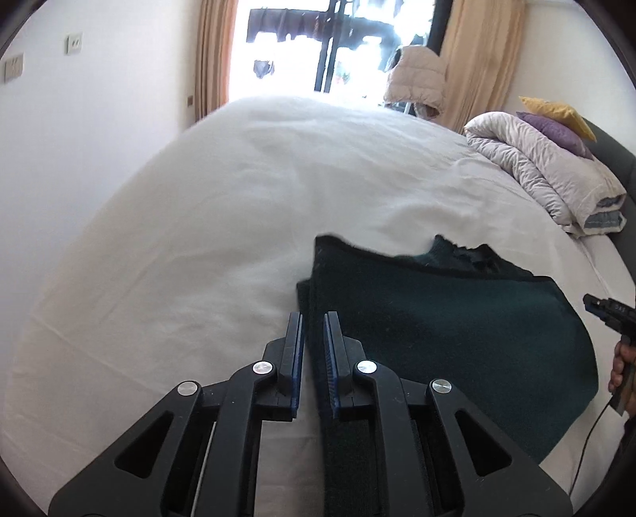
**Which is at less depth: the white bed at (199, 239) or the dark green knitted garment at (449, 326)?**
The dark green knitted garment is nearer.

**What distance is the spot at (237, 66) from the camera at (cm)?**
I'd estimate 230.3 centimeters.

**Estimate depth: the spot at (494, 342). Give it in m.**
About 0.176 meters.

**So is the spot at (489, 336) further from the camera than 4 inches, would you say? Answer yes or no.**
yes

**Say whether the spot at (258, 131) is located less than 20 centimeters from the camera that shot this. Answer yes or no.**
no

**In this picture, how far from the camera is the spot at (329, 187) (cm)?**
It's roughly 35.6 centimeters from the lens.

